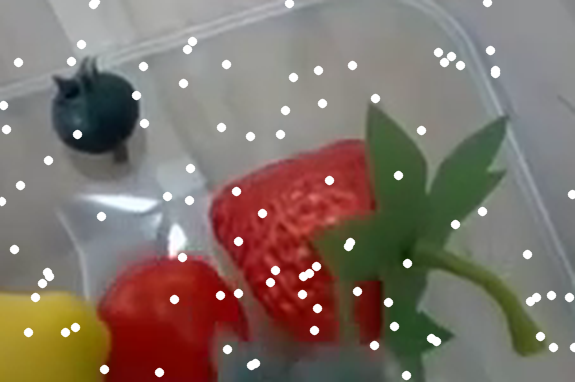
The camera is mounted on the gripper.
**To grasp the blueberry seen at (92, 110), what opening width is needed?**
Just about 1.4 cm.

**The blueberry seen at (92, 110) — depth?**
Its depth is about 13.1 cm.

